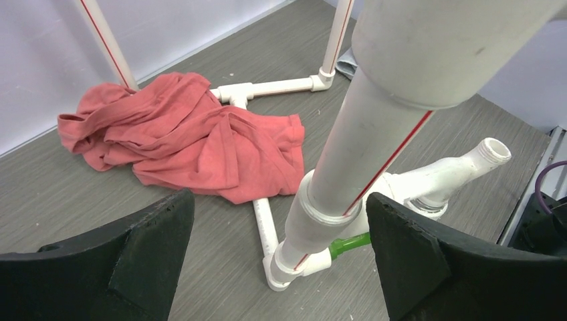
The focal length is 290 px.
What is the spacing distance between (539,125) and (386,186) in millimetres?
707

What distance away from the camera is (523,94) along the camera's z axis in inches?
24.97

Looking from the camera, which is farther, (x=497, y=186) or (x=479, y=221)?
(x=497, y=186)

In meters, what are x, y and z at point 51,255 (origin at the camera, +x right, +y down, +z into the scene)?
(-0.052, 0.021, 0.064)

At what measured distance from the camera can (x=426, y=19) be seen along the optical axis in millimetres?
70

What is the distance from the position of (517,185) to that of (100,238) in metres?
0.688

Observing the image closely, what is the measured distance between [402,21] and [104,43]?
468 mm

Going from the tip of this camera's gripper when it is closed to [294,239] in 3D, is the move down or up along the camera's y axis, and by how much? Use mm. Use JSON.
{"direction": "down", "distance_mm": 37}

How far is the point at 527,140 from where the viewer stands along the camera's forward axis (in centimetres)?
60.9

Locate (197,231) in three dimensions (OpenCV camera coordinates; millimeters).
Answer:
(-136, 109, 457)

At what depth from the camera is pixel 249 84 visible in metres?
0.593

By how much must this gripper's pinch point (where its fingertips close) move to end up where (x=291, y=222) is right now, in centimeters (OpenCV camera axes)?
(0.8, 2.3, 4.7)

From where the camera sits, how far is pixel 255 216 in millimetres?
477

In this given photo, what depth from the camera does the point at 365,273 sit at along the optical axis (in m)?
0.445

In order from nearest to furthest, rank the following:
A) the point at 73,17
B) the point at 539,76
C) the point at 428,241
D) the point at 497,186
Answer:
the point at 428,241
the point at 73,17
the point at 497,186
the point at 539,76

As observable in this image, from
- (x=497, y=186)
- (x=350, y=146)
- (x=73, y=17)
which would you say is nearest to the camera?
(x=350, y=146)

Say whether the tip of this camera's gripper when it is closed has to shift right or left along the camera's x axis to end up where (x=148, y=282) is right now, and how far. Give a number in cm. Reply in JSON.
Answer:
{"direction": "left", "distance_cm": 4.4}

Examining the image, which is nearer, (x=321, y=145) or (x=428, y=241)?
(x=428, y=241)

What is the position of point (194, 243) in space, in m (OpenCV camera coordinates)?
(-0.139, 0.125, 0.447)

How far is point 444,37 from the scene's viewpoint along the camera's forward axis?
0.071m

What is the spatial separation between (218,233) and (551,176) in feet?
2.130

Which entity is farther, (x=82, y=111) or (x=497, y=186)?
(x=497, y=186)

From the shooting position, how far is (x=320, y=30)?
74.0 centimetres

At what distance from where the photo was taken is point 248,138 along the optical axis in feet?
1.664

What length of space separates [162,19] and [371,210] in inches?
23.93

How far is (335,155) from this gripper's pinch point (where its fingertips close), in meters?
0.040

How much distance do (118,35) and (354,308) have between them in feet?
2.026
